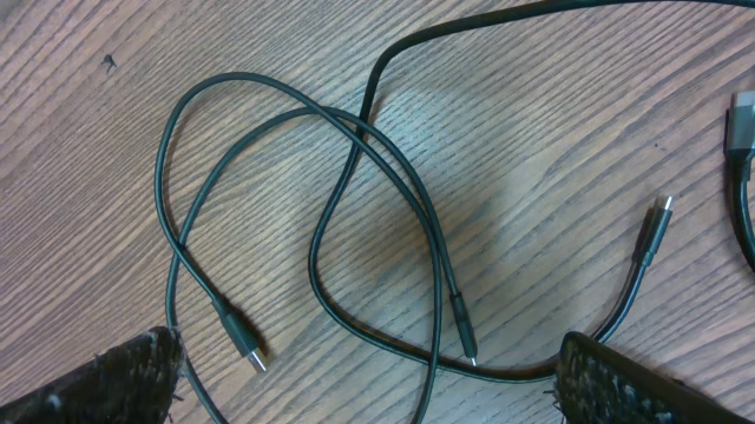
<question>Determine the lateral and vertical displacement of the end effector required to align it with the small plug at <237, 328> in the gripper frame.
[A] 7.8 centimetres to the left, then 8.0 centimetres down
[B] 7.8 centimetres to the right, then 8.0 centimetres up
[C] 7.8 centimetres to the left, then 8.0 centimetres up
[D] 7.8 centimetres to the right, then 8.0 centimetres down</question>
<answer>[A]</answer>
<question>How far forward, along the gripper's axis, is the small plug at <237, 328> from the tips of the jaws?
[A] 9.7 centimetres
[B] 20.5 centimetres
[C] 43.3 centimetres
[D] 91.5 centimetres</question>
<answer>[A]</answer>
